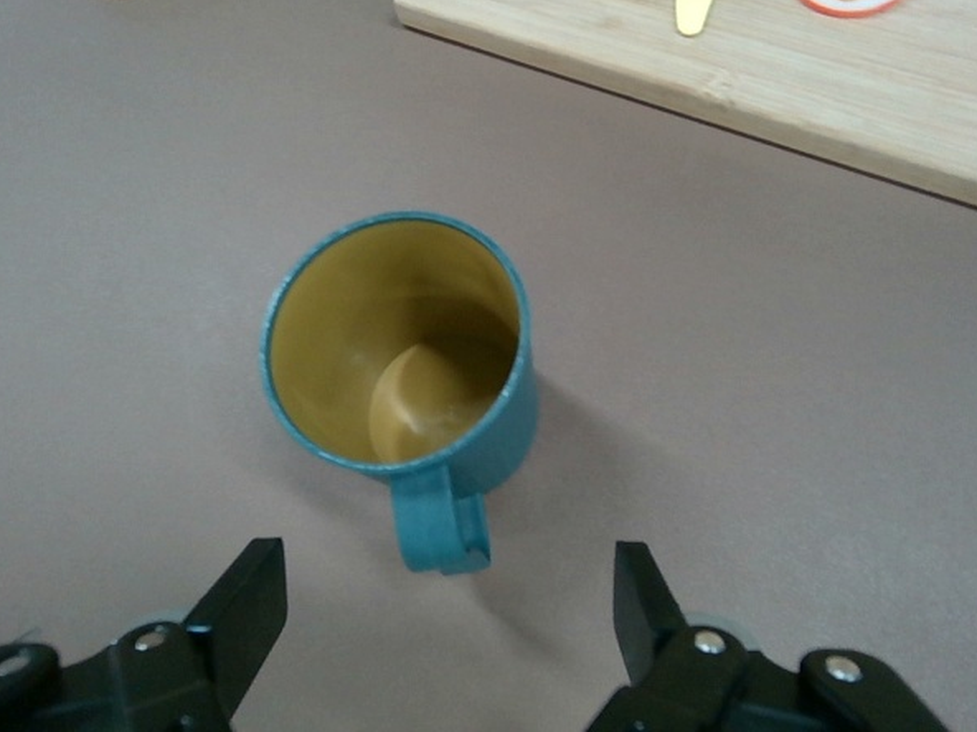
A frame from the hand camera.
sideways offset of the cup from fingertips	Left by 2.9 cm
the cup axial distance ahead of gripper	11.4 cm
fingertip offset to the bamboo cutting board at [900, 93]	Right by 20.0 cm, then up by 16.6 cm, then forward by 14.4 cm
